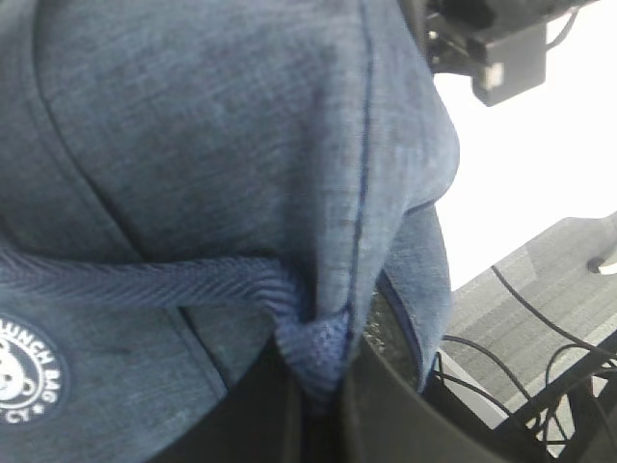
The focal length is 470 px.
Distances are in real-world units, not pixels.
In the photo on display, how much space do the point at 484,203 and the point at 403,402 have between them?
1.164ft

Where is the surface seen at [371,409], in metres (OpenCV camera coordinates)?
(0.010, 0.030, 0.074)

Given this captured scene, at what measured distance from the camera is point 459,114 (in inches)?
15.44

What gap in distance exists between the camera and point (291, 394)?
7.8cm

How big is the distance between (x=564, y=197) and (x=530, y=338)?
1.08 metres

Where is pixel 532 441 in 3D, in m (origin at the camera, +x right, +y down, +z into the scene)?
(0.251, 0.253, 0.537)

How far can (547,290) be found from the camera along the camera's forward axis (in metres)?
1.37

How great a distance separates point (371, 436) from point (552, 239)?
1.48 metres

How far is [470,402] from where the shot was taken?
25.99 inches

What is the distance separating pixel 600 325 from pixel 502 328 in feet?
1.15

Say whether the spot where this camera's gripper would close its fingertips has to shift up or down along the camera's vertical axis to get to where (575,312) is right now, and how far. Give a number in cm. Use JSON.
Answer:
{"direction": "down", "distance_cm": 24.7}

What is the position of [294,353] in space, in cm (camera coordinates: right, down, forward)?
(-0.3, 2.6, 9.1)

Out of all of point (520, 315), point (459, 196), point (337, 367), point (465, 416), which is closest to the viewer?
point (337, 367)

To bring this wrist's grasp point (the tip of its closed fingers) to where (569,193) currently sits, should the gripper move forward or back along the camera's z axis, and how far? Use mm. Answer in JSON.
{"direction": "forward", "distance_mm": 318}

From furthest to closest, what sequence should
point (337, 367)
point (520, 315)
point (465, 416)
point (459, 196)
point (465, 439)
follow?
1. point (520, 315)
2. point (465, 416)
3. point (459, 196)
4. point (337, 367)
5. point (465, 439)

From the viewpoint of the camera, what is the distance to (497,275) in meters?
1.31

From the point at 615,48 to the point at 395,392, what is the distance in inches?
20.11

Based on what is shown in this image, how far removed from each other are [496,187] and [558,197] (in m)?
0.07

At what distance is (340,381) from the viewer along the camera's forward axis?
0.271ft

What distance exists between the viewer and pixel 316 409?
85 millimetres

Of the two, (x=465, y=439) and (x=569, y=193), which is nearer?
(x=465, y=439)

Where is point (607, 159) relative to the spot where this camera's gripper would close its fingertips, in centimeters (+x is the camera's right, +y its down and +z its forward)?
(28.1, -8.9, 33.5)

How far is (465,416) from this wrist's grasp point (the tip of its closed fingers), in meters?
0.57

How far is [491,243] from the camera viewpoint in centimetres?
40.5

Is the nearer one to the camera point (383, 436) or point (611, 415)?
point (383, 436)

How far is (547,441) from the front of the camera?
52.6 cm
